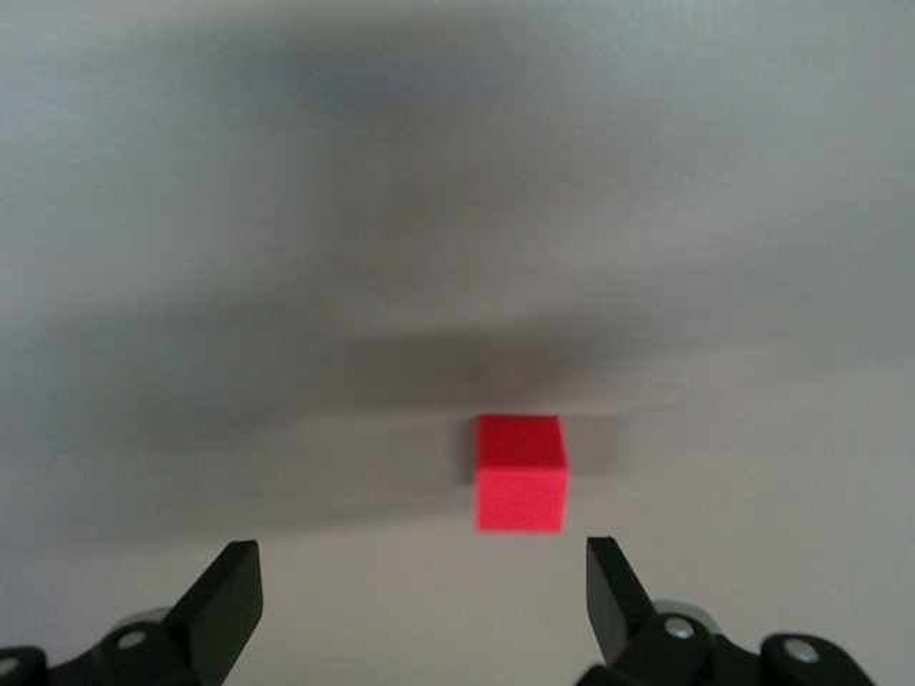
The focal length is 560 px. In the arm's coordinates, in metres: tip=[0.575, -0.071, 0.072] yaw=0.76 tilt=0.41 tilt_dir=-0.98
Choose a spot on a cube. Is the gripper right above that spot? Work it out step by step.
Cube: at (521, 472)
Where the gripper would land: (446, 391)
Error right in the picture ≈ 0.031 m
Error up in the picture ≈ -0.014 m
Picture right, in the arm's axes = (cos(yaw), sin(yaw)) = (cos(0.76), sin(0.76)) = (0.725, 0.689)
Picture up, in the arm's axes = (-sin(yaw), cos(yaw)) = (-0.689, 0.725)
Move = error right × picture right + error up × picture up = 0.031 × (0.725, 0.689) + (-0.014) × (-0.689, 0.725) = (0.032, 0.011) m
Target = tip + move = (0.575, -0.071) + (0.032, 0.011) = (0.607, -0.060) m
Length of the move = √(0.032² + 0.011²) = 0.034 m
Lined up (within 0.02 m)? 0.034 ≥ 0.02, so no
